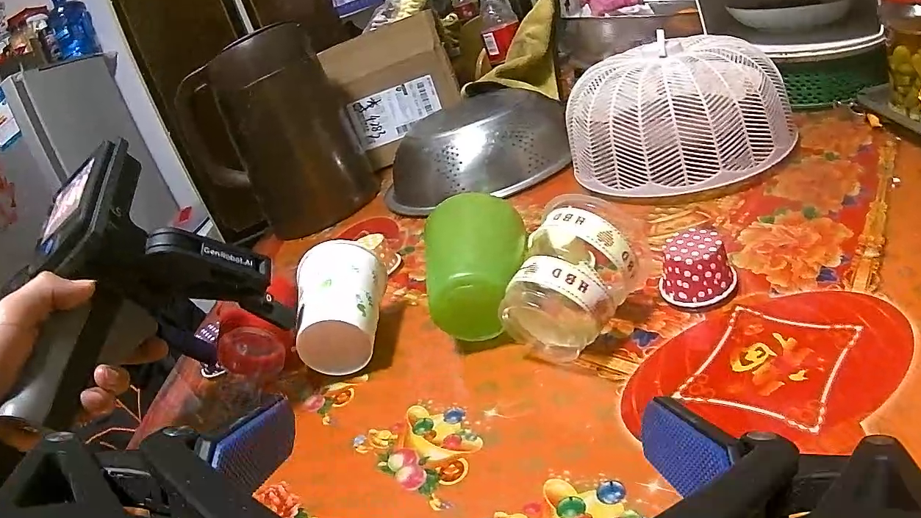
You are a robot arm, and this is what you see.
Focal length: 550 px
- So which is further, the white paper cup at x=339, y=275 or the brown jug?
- The brown jug.
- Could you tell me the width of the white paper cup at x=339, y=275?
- 0.057 metres.
